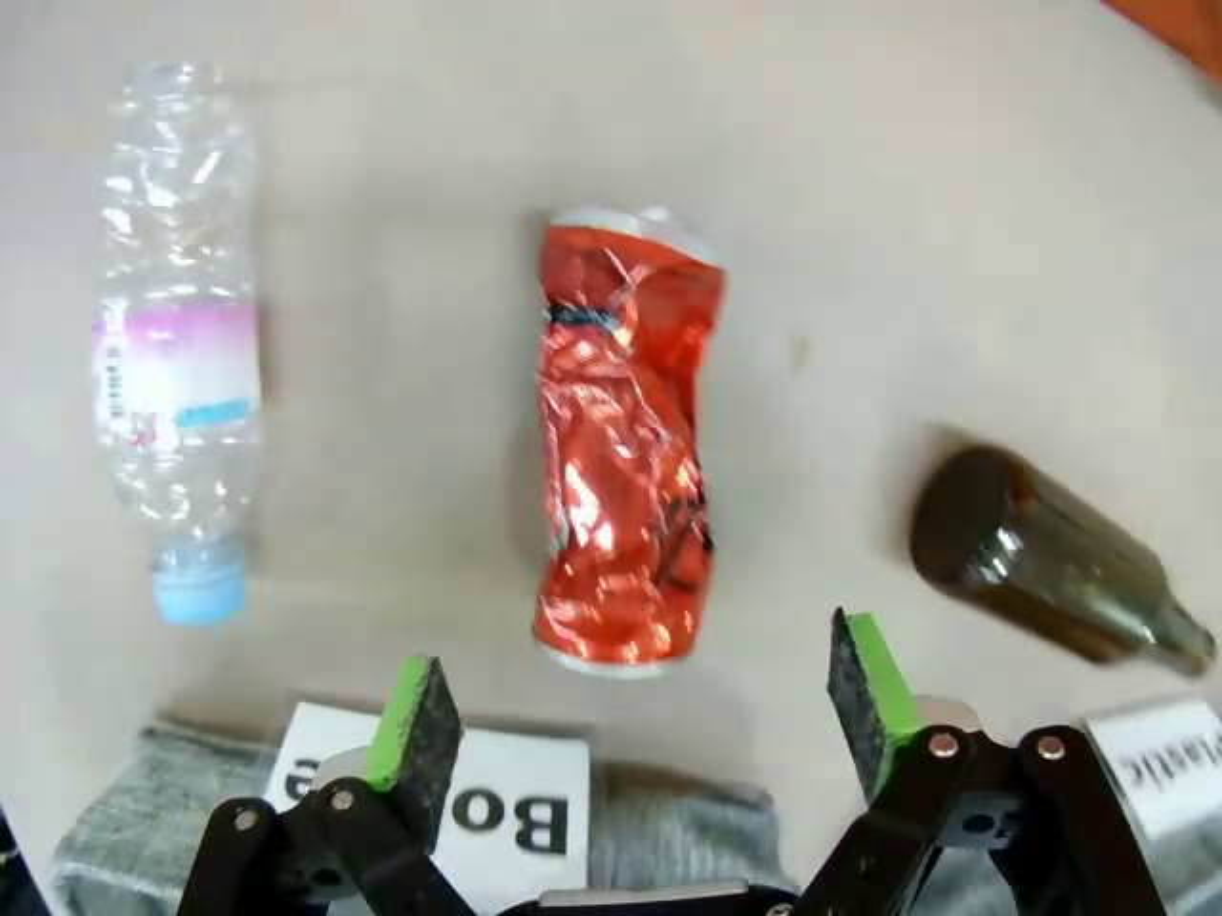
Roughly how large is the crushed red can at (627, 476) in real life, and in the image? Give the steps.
Actual size ≈ 12.3 cm
Endpoints: (625, 670), (632, 212)
Apparent size = √((632 - 625)² + (670 - 212)²) = 458 px
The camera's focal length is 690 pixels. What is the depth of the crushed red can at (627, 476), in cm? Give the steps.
Depth = focal length × actual size / apparent size = 690 × 12.3 / 458 = 18.5 cm
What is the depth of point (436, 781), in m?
0.12
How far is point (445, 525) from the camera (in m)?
0.22
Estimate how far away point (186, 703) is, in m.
0.23
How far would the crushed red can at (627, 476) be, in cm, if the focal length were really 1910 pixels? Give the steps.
Depth = focal length × actual size / apparent size = 1910 × 12.3 / 458 = 51.3 cm
